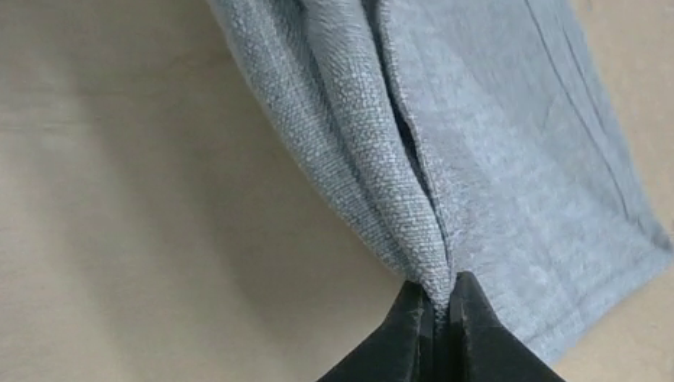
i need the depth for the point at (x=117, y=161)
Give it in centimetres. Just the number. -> 23.7
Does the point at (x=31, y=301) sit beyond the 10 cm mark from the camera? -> yes
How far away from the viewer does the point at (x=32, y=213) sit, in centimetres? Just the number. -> 22.7
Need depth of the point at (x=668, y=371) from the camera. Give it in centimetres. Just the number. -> 30.6
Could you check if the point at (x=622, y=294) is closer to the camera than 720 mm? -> yes
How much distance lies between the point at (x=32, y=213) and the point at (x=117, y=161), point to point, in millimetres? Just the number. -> 31
